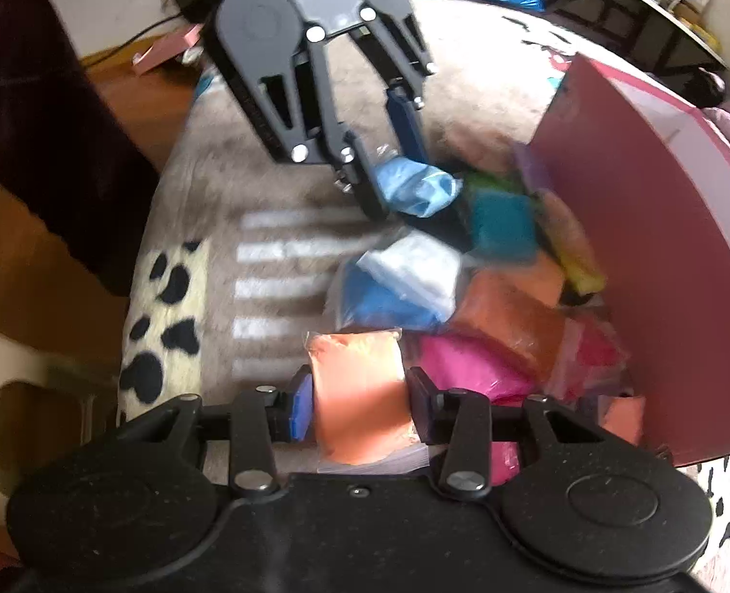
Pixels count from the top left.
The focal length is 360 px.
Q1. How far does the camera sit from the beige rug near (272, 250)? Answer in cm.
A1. About 20.0 cm from the camera.

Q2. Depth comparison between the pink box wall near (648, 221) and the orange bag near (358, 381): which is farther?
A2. I'd go with the pink box wall.

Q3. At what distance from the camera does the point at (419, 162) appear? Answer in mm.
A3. The camera is 202 mm from the point at (419, 162).

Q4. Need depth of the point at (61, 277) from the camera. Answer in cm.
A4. About 74.4 cm.

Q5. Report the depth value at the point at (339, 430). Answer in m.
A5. Roughly 0.128 m.

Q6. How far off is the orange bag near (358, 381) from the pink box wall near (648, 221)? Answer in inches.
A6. Approximately 7.3 in.

